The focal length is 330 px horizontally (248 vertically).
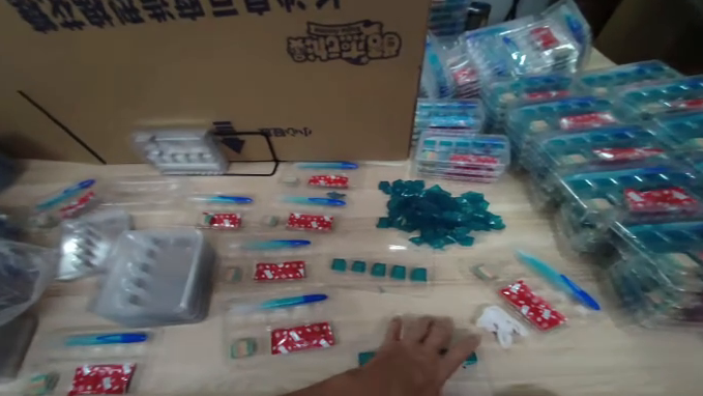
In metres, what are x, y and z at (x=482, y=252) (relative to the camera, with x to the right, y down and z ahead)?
(0.185, 0.105, 0.471)

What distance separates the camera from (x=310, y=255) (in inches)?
18.28

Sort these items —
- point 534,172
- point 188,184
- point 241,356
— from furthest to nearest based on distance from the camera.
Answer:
point 188,184 → point 534,172 → point 241,356

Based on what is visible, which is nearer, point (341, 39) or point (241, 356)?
point (241, 356)

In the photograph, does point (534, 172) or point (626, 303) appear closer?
point (626, 303)

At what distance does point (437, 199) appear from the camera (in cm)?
53.6

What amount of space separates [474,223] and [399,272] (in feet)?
0.517

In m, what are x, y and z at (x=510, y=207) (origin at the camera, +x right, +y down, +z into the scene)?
(0.255, 0.024, 0.553)

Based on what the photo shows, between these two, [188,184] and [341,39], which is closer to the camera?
[341,39]

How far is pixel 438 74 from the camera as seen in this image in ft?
2.276

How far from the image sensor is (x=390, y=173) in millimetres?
627

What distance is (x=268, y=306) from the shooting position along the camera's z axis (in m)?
0.402

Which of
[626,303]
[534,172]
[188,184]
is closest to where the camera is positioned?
[626,303]

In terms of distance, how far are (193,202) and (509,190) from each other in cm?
54.6

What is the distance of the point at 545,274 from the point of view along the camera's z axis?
43.3cm

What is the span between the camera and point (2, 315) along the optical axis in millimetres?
327

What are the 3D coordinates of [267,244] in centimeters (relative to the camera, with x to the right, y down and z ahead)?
(-13.0, 9.7, 48.8)

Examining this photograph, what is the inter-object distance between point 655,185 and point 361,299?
0.399 metres

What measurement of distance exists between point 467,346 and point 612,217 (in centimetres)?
26.5

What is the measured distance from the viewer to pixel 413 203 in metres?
0.530

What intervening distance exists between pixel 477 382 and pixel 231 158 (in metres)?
0.614

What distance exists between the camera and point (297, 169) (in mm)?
638

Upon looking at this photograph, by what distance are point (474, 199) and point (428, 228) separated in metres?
0.107
